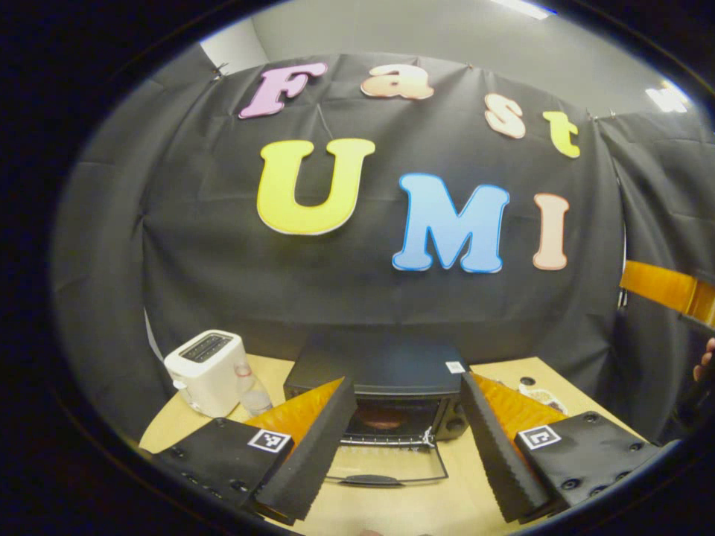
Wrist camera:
20 cm — is the point at (417, 393) closer than that to the camera? Answer yes or no. -> No.
Looking at this photo, what's the depth of the point at (508, 432)? Round it. -> 6 cm.
what is distance of the point at (488, 416) to the camera
Round it. -> 7 cm.
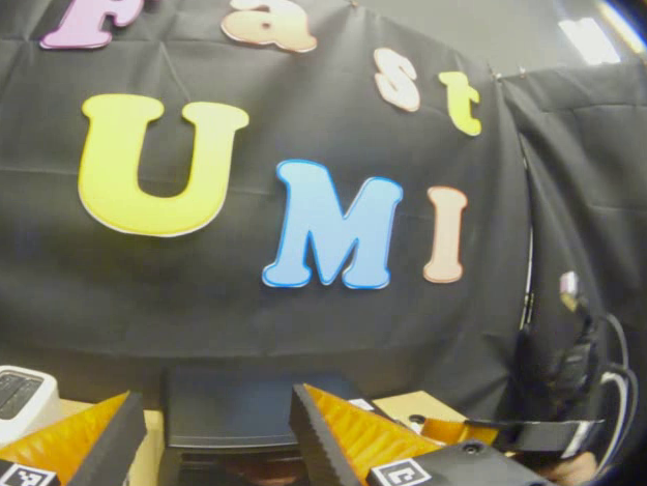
170 cm — is the point at (285, 56) closer than that to the camera? Answer yes or no. -> Yes.
Looking at this photo, what's the depth of the point at (223, 39)? Round it. -> 63 cm.
what is distance of the point at (454, 226) to the camera
Round it. -> 97 cm.
